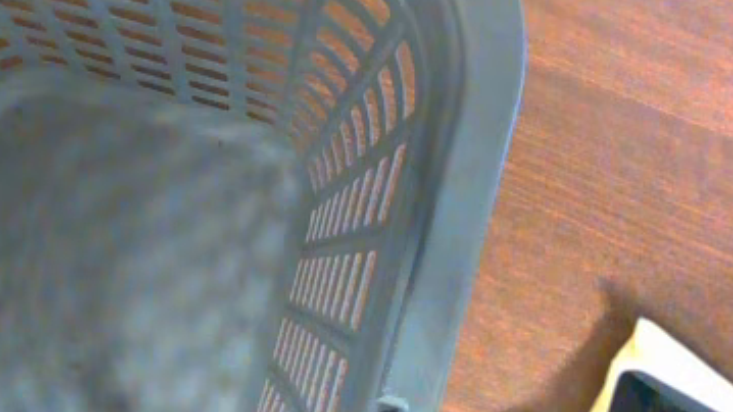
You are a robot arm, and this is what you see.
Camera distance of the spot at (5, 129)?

40.7 cm

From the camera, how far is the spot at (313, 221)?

39.8 cm

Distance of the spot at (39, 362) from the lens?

39.5 cm

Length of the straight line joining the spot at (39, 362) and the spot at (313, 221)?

19.3 cm

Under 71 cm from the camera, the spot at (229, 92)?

Yes

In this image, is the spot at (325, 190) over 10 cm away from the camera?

Yes

